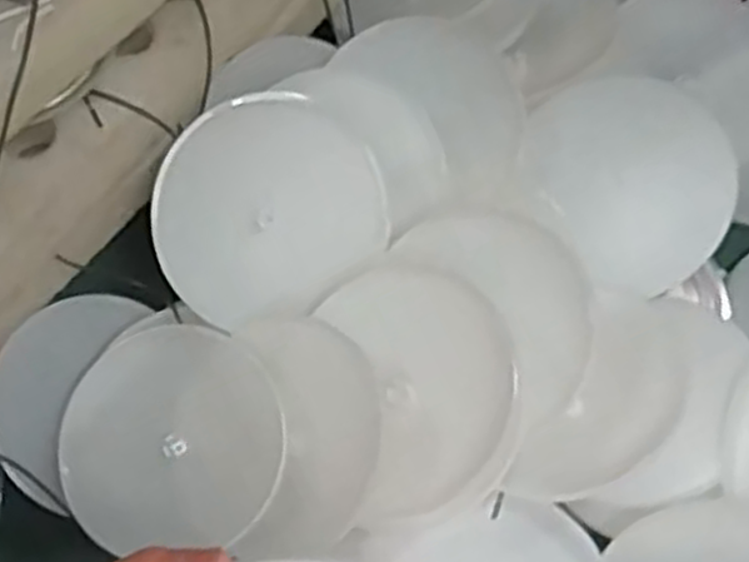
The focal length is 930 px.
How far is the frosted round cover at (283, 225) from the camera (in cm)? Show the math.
Opposite edges: (149, 213), (389, 213)
Actual size ≈ 11.3 cm
Size in pixels = 389 - 149 = 240 px
Depth = focal length · actual size / size in pixels = 930 · 11.3 / 240 = 43.8 cm
